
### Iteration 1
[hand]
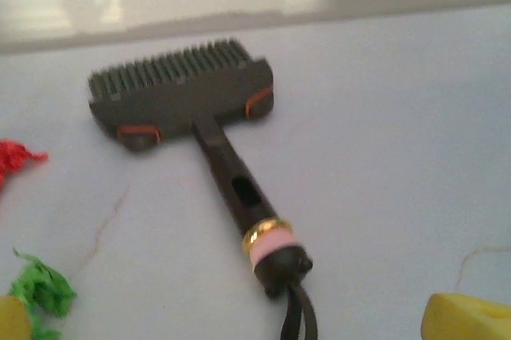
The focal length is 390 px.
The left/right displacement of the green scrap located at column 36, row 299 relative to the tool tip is 10 cm to the left.
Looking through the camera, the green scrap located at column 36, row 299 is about 20 cm away.

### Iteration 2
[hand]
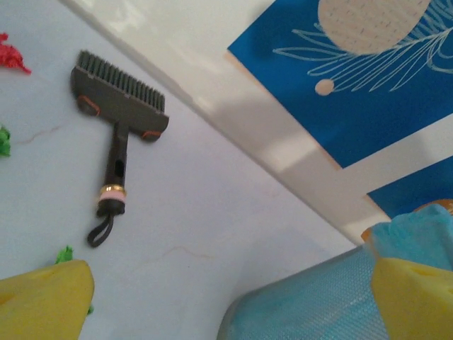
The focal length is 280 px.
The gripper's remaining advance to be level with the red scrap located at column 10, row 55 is 27 cm.

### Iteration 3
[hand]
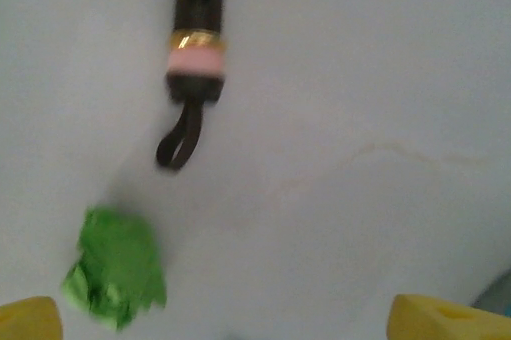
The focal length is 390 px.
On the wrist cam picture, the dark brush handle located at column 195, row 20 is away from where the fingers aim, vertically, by 6 cm up.

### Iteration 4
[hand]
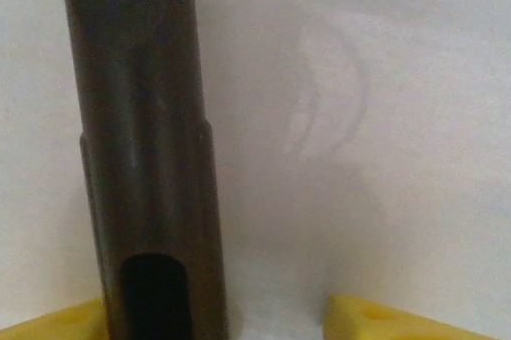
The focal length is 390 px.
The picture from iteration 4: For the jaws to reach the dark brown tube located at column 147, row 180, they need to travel 1 cm to the left, 4 cm up and 2 cm back.
